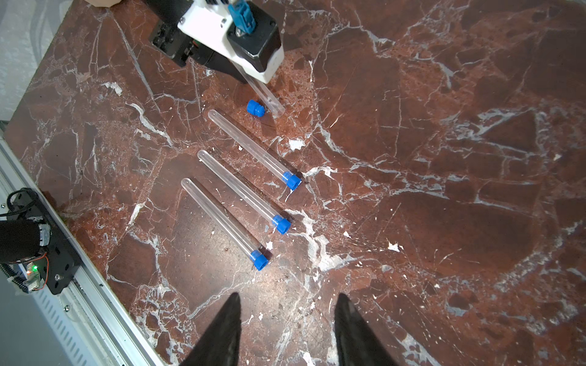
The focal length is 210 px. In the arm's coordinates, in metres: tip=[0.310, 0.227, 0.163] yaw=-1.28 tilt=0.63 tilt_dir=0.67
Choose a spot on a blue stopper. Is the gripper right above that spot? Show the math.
Blue stopper: pixel (259, 260)
Going straight down, the gripper lands at: (322, 246)
Gap right in the image ≈ -0.074 m
Gap up in the image ≈ -0.016 m
Image right, in the arm's axes = (cos(yaw), sin(yaw)) = (cos(-1.28), sin(-1.28)) = (0.287, -0.958)
Image up, in the arm's axes = (-sin(yaw), cos(yaw)) = (0.958, 0.287)
Move = gap right × image right + gap up × image up = -0.074 × (0.287, -0.958) + (-0.016) × (0.958, 0.287) = (-0.037, 0.066) m
New position = tip + move = (0.310, 0.227) + (-0.037, 0.066) = (0.273, 0.293) m
Length of the move = √((-0.037)² + 0.066²) = 0.076 m
Lined up (within 0.02 m)? 0.076 ≥ 0.02, so no
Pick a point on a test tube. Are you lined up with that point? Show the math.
Test tube: pixel (233, 230)
Going straight down, the gripper lands at: (322, 246)
Gap right in the image ≈ -0.118 m
Gap up in the image ≈ 0.014 m
Image right, in the arm's axes = (cos(yaw), sin(yaw)) = (cos(-1.28), sin(-1.28)) = (0.287, -0.958)
Image up, in the arm's axes = (-sin(yaw), cos(yaw)) = (0.958, 0.287)
Move = gap right × image right + gap up × image up = -0.118 × (0.287, -0.958) + 0.014 × (0.958, 0.287) = (-0.020, 0.117) m
New position = tip + move = (0.310, 0.227) + (-0.020, 0.117) = (0.290, 0.344) m
Length of the move = √((-0.020)² + 0.117²) = 0.119 m
Lined up (within 0.02 m)? 0.119 ≥ 0.02, so no
